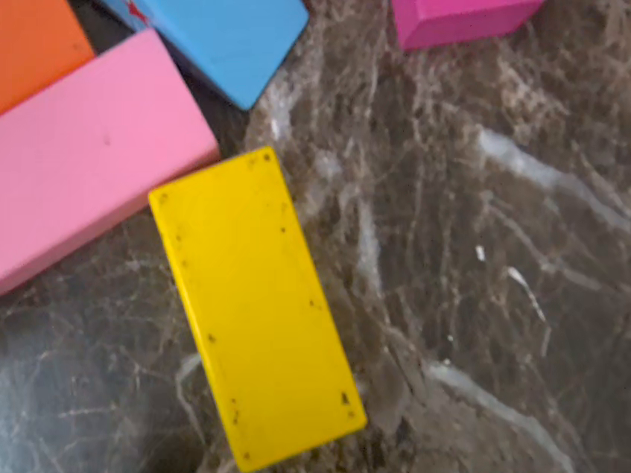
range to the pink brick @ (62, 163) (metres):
0.100
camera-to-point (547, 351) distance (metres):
0.127
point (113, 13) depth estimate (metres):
0.115
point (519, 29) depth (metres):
0.134
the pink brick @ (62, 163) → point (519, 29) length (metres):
0.113
